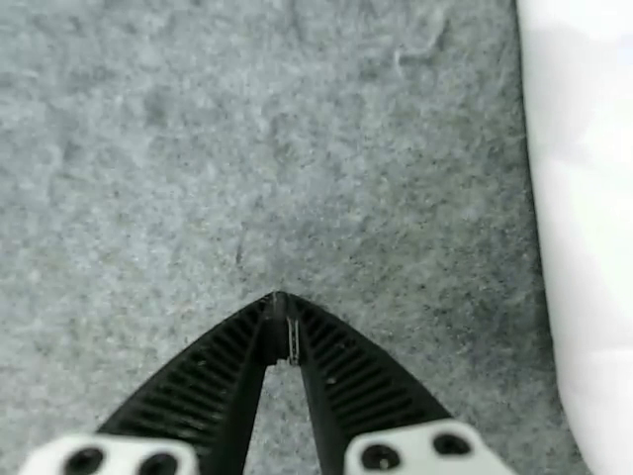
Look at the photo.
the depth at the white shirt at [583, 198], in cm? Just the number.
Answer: 11.0
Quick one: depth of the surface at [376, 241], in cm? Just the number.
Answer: 11.9
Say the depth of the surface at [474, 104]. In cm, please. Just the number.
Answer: 11.1
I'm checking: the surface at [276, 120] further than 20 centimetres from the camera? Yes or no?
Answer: No
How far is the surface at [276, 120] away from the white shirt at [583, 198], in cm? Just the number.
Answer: 7.7
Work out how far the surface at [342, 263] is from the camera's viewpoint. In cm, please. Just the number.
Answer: 12.0
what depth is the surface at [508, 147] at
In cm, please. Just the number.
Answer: 11.3
